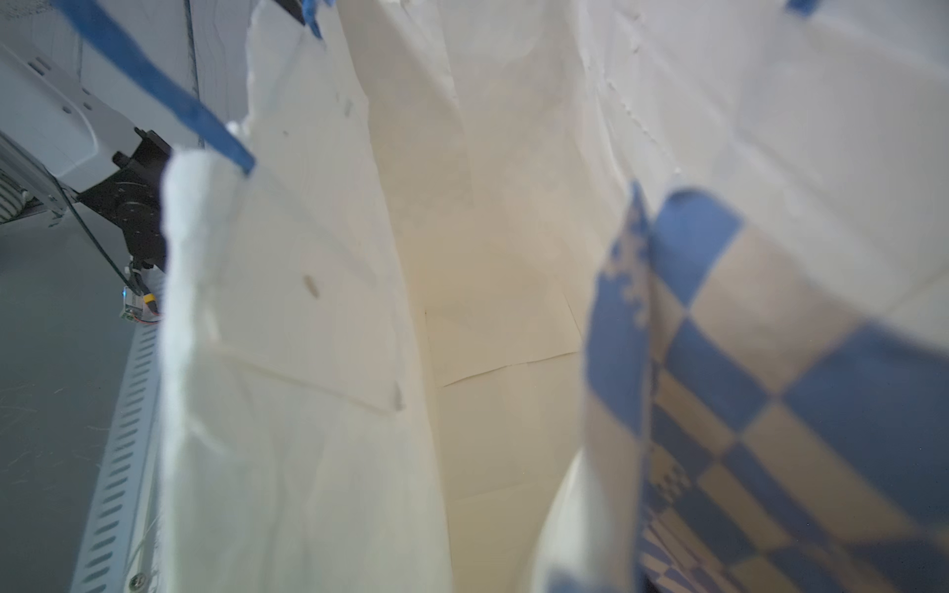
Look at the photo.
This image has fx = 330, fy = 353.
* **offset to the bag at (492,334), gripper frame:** 0.8 inches right, 3.1 inches down, 9.1 inches forward
